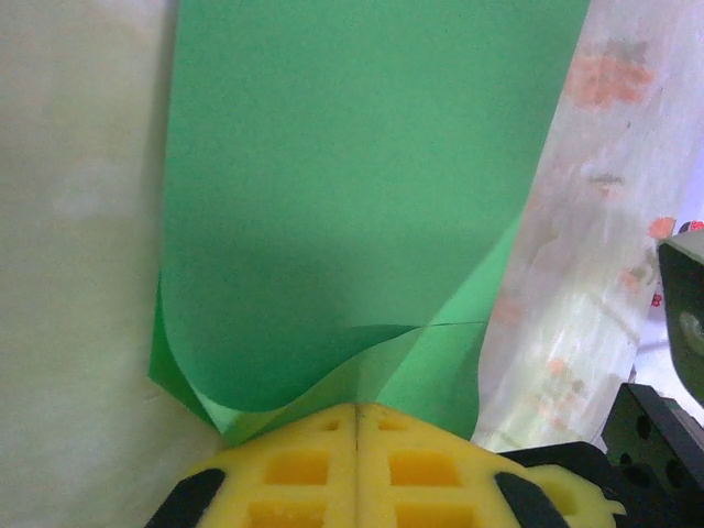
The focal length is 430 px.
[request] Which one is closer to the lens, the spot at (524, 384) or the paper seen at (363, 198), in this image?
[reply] Going with the paper seen at (363, 198).
